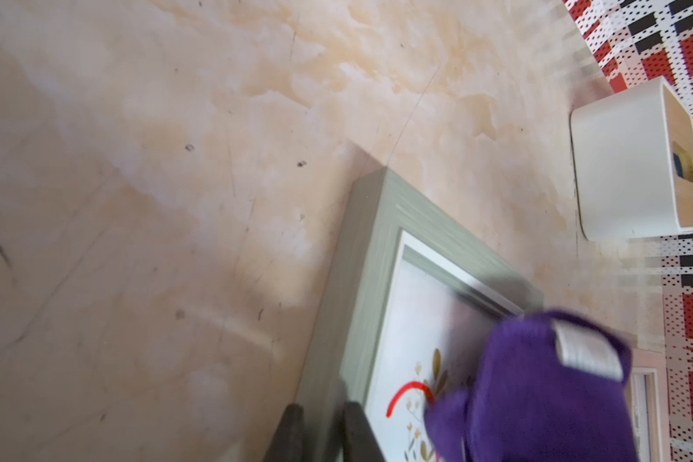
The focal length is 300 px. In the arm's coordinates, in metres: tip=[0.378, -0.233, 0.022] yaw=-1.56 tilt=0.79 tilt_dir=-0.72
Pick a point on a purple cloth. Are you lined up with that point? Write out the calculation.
Purple cloth: at (534, 415)
Where the gripper would land if lowered straight down: (318, 418)
Gap right in the picture ≈ 0.090 m
Gap up in the picture ≈ -0.012 m
Picture right, in the arm's axes = (cos(yaw), sin(yaw)) = (cos(-1.56), sin(-1.56)) = (0.011, -1.000)
Picture up, in the arm's axes = (-sin(yaw), cos(yaw)) = (1.000, 0.011)
Move = gap right × picture right + gap up × picture up = 0.090 × (0.011, -1.000) + (-0.012) × (1.000, 0.011) = (-0.011, -0.090) m
Goal = tip + move = (0.378, -0.233) + (-0.011, -0.090) = (0.367, -0.323) m
Length of the move = √((-0.011)² + (-0.090)²) = 0.091 m
Lined up (within 0.02 m)? 0.091 ≥ 0.02, so no
